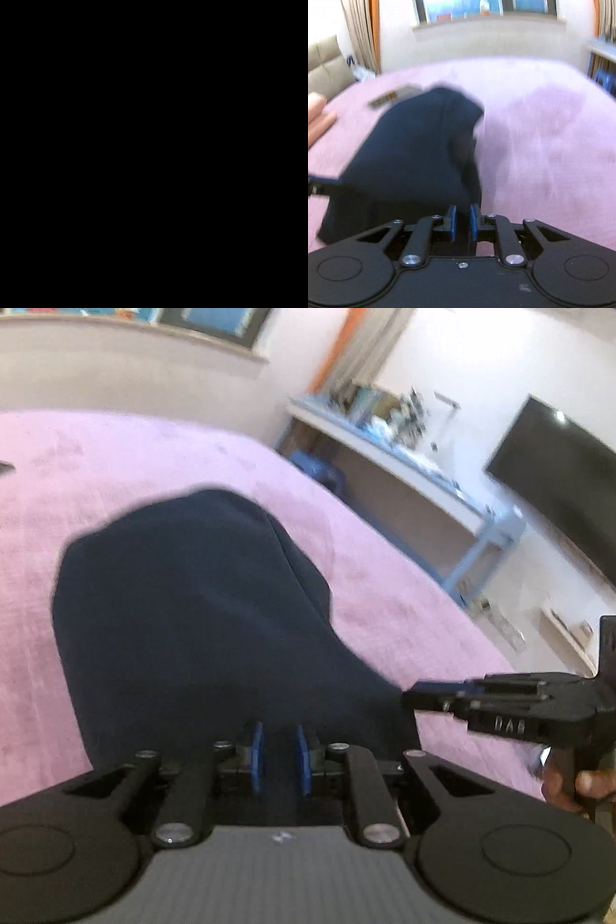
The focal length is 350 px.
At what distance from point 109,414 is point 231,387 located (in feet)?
3.73

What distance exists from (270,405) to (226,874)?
7.909 ft

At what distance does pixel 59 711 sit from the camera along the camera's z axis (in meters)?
0.21

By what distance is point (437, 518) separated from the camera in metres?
1.99

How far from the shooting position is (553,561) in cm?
154.5

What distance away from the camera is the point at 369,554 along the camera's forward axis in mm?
735

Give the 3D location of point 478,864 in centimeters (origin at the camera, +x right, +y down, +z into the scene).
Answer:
(3.1, 4.2, 4.5)

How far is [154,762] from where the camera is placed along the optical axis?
0.09 m

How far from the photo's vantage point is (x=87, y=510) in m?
0.41

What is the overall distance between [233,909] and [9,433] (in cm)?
97.9

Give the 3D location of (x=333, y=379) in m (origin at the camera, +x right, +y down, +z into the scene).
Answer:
(0.204, -1.615, 2.008)

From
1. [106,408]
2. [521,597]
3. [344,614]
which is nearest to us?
[344,614]

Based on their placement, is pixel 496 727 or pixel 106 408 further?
pixel 106 408

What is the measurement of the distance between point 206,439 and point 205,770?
43.65 inches

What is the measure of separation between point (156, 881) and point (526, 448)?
83.09 inches

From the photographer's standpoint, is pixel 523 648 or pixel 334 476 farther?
pixel 334 476

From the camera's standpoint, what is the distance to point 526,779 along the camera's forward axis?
15.66 inches

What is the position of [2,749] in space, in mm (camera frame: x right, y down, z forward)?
(-208, 88, 160)

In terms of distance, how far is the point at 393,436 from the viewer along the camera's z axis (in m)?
1.94

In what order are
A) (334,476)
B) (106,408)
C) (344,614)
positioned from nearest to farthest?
(344,614) → (106,408) → (334,476)

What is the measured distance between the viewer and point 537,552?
1608 mm

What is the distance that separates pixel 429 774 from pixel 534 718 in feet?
0.52

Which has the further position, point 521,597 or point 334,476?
point 334,476
